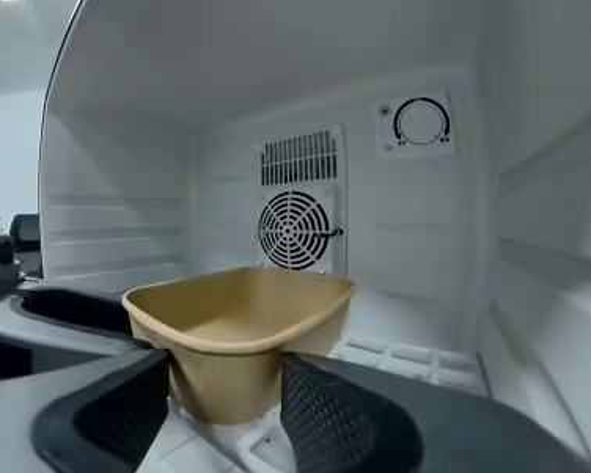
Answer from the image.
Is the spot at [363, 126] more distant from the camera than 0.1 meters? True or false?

true

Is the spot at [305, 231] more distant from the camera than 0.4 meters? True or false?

false

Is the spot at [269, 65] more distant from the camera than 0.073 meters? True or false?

true

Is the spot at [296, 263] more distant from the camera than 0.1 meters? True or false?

true

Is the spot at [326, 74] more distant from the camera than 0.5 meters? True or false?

false

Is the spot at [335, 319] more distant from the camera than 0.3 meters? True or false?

false

